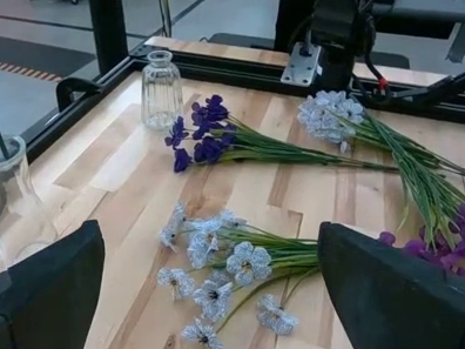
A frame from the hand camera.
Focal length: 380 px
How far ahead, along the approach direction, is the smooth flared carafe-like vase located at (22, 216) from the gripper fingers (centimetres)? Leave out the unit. 20.6
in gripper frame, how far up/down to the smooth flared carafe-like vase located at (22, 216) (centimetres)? 9.7 down
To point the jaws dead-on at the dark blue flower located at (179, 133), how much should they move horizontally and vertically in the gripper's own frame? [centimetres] 1.1 to the left and 7.1 down
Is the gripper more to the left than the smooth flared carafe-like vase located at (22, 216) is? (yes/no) no
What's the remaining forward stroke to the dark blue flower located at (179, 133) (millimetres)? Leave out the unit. 403
